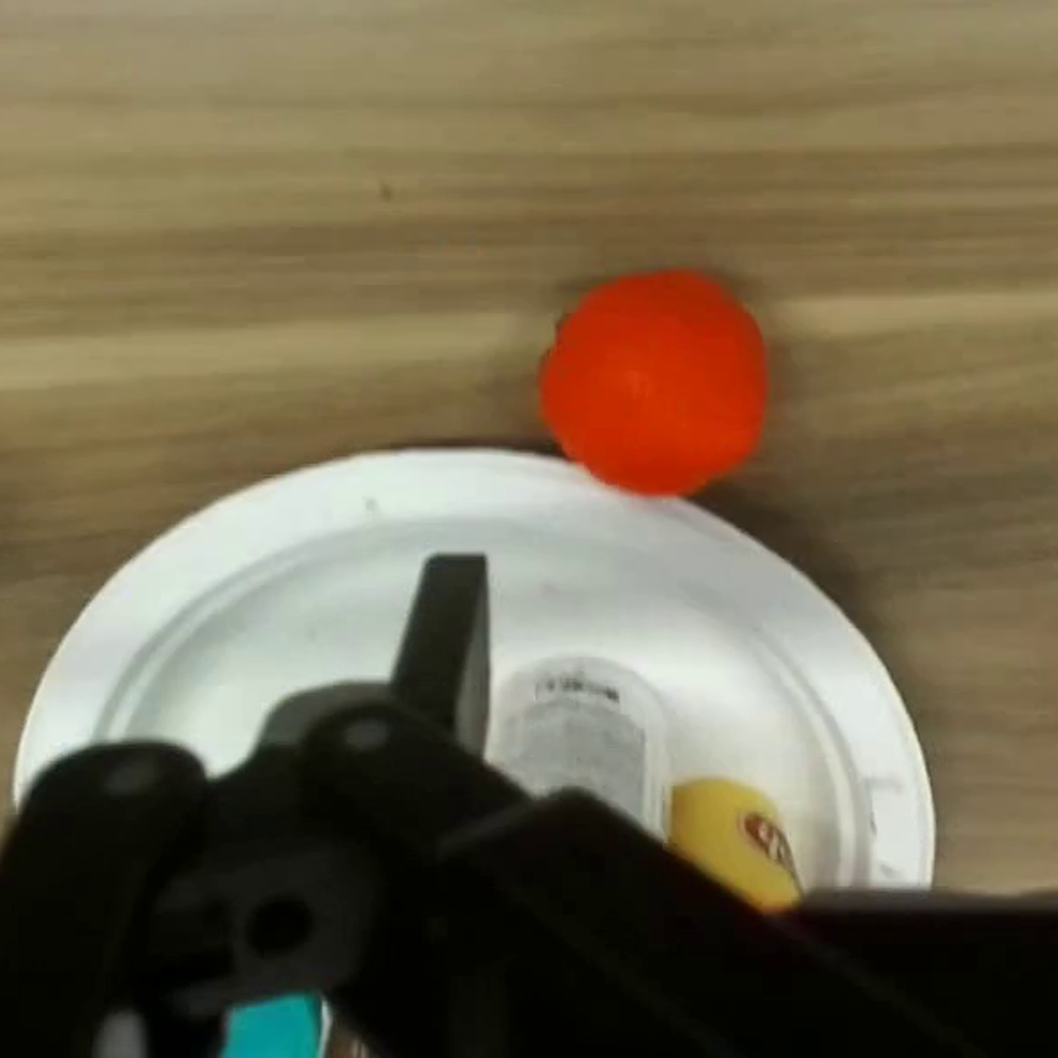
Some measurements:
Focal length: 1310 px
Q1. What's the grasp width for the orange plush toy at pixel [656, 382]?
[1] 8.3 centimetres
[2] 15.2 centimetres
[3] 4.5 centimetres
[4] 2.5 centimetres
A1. 3

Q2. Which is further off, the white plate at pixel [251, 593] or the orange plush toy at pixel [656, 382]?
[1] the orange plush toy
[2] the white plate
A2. 2

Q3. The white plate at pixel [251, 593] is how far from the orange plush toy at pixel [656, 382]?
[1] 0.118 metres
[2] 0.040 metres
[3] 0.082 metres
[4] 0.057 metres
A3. 1

